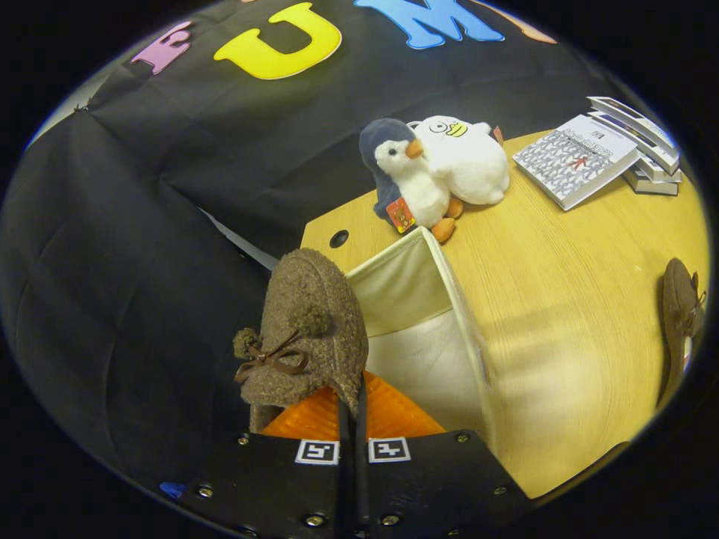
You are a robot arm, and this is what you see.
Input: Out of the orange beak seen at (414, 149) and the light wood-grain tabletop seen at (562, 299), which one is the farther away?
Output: The orange beak
